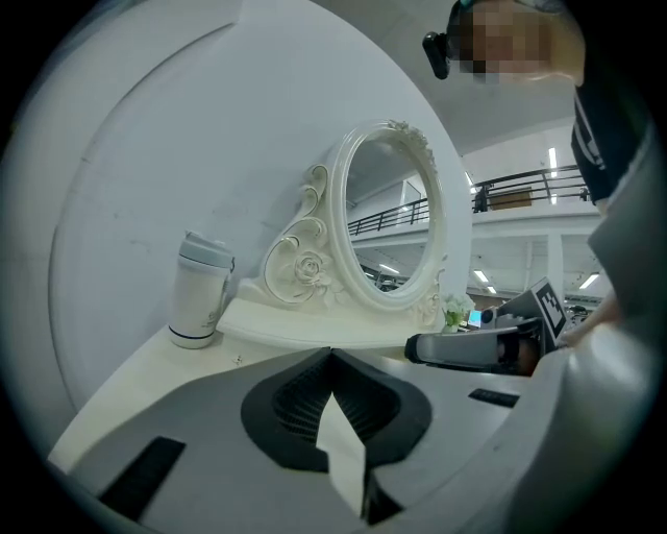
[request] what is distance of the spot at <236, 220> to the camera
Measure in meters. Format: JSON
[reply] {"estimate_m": 0.302}
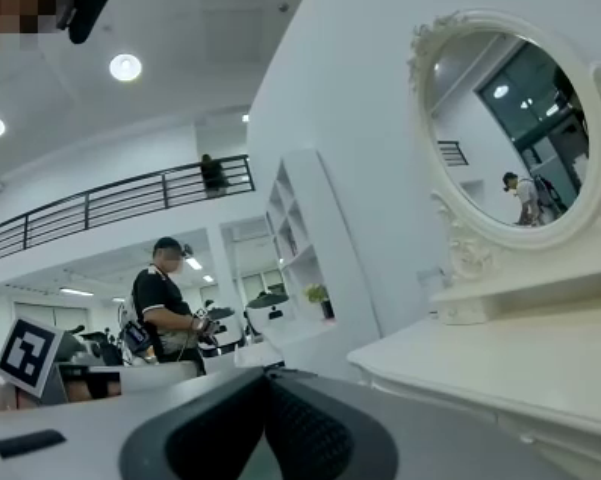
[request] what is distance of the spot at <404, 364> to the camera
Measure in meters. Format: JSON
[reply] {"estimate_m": 0.490}
